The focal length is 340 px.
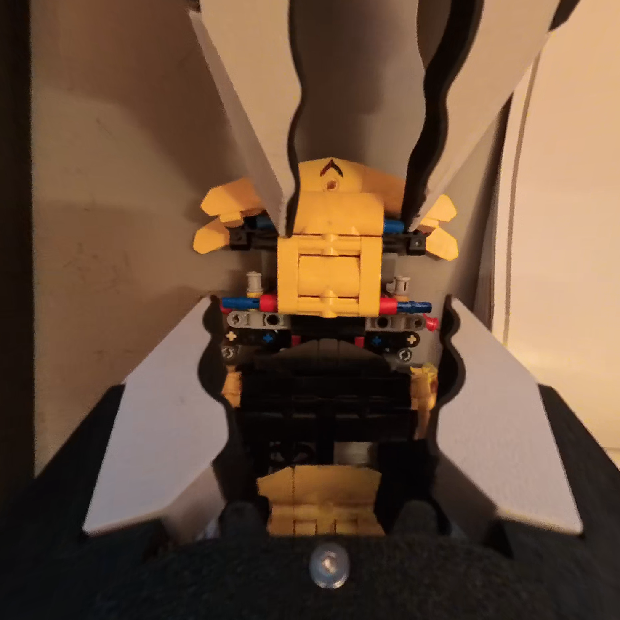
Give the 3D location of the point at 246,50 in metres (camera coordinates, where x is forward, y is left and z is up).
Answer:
(0.081, 0.013, 0.057)

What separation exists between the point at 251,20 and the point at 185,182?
0.099m

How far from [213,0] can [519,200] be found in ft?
0.460

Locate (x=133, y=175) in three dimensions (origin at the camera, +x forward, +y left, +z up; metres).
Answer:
(0.166, 0.079, 0.060)

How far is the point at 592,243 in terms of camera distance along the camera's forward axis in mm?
151

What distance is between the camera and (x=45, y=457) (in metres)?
0.196

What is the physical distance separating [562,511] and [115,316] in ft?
0.627

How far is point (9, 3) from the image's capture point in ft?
0.488

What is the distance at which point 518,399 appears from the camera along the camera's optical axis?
0.077m

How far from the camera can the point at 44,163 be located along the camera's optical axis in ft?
0.546

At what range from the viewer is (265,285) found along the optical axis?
0.527 feet

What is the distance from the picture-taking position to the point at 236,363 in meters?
0.159

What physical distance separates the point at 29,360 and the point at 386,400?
0.180 metres

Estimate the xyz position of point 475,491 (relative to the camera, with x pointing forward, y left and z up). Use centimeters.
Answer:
(5.9, -3.1, -3.4)

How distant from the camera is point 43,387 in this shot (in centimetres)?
18.8

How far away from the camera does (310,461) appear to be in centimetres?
14.6

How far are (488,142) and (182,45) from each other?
0.140 metres

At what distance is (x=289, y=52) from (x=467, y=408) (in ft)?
0.300
